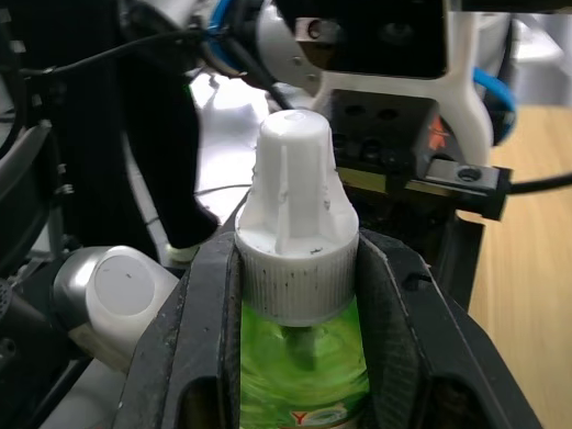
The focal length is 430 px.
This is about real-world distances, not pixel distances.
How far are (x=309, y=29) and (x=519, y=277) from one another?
30.3cm

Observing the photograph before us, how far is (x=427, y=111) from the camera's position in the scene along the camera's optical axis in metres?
0.12

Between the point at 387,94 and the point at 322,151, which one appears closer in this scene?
the point at 322,151

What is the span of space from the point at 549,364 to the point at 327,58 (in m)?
0.27

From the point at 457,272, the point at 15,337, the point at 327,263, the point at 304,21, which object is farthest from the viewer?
the point at 15,337

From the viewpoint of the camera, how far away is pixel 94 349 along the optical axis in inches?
13.27

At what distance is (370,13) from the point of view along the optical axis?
0.333ft

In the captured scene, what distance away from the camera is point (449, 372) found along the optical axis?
0.06 metres

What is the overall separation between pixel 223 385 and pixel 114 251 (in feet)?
1.03

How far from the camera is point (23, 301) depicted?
29.5 cm

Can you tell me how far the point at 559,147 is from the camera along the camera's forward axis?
0.50 metres

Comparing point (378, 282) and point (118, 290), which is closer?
point (378, 282)

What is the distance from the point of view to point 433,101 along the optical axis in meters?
0.12

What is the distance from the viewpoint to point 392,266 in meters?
0.08

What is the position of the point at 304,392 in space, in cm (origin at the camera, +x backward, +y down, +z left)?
(-10.2, 4.1, -0.4)

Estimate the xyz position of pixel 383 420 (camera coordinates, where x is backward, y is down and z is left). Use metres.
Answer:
(-0.075, 0.035, -0.016)

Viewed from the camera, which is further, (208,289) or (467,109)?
(467,109)

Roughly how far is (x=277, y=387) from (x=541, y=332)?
0.905 ft

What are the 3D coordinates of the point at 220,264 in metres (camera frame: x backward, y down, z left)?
(-0.082, 0.010, 0.013)

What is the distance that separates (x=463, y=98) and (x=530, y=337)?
24.3 cm

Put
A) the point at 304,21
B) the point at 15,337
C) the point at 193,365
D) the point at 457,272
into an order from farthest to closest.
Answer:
the point at 15,337
the point at 457,272
the point at 304,21
the point at 193,365

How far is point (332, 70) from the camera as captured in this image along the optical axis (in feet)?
0.44

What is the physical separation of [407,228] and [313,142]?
75 mm
